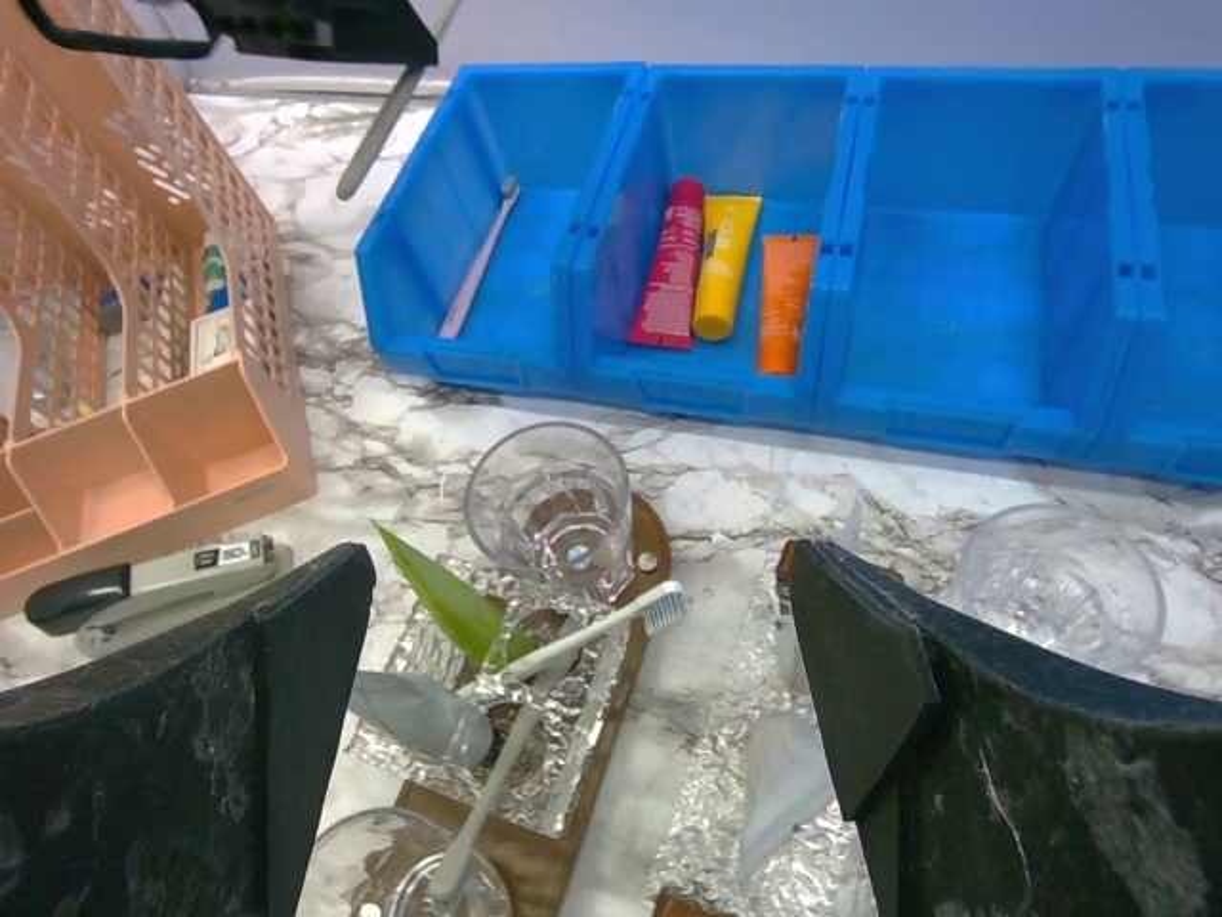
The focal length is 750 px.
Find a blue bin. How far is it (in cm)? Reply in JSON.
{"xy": [982, 297], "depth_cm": 52.3}
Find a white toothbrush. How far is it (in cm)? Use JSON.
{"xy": [659, 606], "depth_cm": 29.4}
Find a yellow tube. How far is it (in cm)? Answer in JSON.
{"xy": [728, 214], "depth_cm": 58.1}
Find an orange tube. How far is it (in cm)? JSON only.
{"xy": [791, 256], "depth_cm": 55.3}
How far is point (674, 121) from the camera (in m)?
0.557
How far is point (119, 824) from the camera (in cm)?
7.1
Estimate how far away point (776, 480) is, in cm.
48.2
